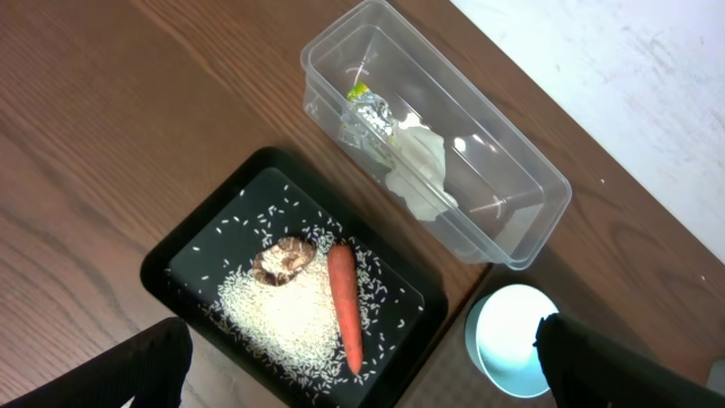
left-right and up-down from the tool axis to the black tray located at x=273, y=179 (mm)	left: 104, then down: 87
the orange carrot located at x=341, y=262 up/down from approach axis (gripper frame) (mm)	down: 155
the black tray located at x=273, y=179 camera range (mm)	419
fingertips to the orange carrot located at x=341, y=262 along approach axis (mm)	253
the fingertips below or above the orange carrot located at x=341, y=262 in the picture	below
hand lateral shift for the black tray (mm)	left: 104
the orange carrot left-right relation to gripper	left
